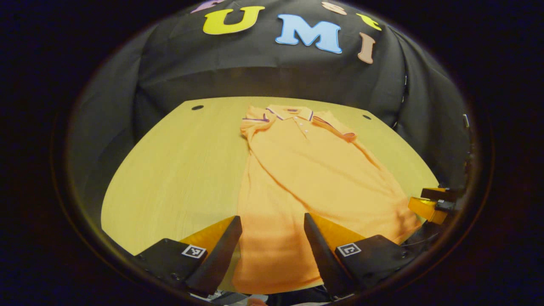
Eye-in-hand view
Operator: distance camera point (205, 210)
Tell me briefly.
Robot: Close to 19.1 cm.
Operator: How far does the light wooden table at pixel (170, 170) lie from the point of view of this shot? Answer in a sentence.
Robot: The camera is 24.4 cm from the light wooden table at pixel (170, 170).
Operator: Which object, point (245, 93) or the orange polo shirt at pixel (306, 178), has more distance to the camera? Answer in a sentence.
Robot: Point (245, 93) sits farther back.
